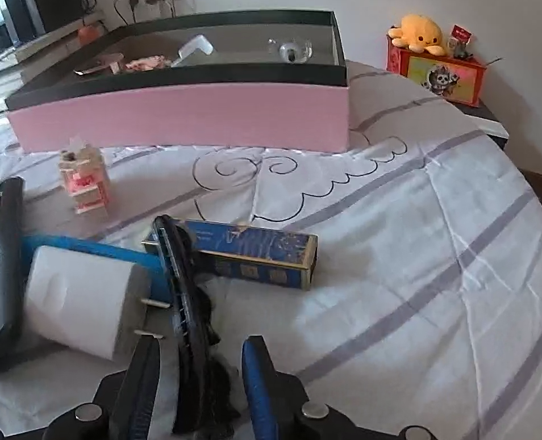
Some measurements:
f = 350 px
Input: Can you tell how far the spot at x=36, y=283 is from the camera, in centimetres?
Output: 12.0 cm
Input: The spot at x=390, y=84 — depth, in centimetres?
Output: 31.4 cm
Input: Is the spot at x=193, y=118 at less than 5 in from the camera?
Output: no
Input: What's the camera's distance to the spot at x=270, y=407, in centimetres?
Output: 7.5 cm
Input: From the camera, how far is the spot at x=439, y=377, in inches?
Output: 4.5 in
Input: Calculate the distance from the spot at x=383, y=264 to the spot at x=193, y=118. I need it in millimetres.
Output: 152 mm
